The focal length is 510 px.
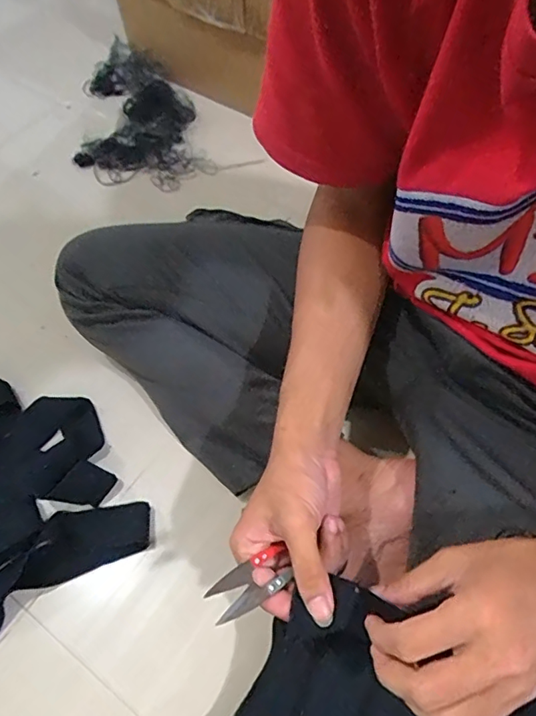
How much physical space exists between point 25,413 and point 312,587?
0.408 metres

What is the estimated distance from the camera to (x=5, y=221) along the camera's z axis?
2.523 ft

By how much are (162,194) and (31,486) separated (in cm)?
47.1

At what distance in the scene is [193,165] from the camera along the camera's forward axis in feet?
2.667

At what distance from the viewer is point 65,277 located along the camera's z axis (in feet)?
1.844

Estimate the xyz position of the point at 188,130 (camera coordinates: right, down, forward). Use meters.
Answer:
(-0.131, -0.373, 0.843)

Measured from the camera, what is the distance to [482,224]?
31.4cm

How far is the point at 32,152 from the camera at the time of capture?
82.7 cm

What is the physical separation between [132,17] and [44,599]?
84.6 centimetres

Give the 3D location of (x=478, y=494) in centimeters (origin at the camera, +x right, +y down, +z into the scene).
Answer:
(17.6, 11.4, 42.8)

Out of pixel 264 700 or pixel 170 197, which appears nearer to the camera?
pixel 264 700

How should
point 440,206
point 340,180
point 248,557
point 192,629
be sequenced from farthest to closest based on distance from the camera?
point 192,629 > point 340,180 > point 248,557 > point 440,206

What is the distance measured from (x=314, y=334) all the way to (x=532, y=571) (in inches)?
9.06

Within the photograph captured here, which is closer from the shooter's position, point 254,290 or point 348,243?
point 348,243

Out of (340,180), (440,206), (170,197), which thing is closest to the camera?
(440,206)

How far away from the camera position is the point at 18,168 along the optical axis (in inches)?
31.80

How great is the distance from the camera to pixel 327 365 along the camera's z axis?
431 mm

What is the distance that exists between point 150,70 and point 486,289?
2.512ft

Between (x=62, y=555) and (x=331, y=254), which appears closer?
(x=331, y=254)

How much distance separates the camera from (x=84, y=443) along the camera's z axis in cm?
57.7

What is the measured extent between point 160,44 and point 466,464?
80.3cm

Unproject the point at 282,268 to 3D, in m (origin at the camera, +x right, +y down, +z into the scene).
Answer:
(0.015, -0.094, 0.540)

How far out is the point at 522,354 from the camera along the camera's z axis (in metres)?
0.394
